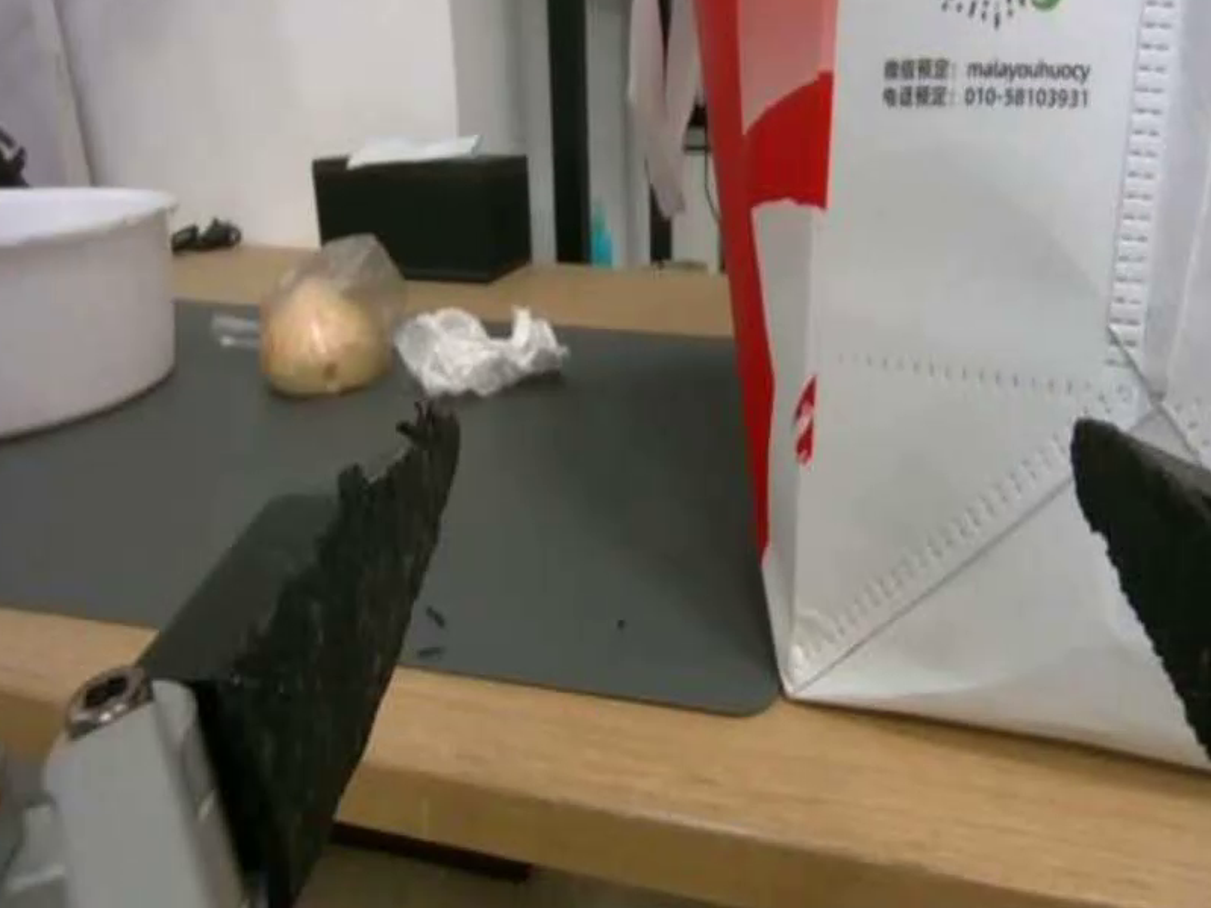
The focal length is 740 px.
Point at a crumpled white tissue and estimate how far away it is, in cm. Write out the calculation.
Location: (475, 347)
Edges: (398, 354), (567, 349)
Apparent span = sqrt((567 - 398)^2 + (354 - 349)^2) = 169 px
Physical span ≈ 11.1 cm
Distance from the camera = focal length * physical span / apparent span = 740 * 11.1 / 169 = 48.6 cm
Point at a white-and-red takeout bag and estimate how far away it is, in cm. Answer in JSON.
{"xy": [1038, 273], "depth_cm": 21.3}
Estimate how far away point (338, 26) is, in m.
0.897
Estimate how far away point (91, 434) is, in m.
0.434
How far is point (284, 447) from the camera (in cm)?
43.1
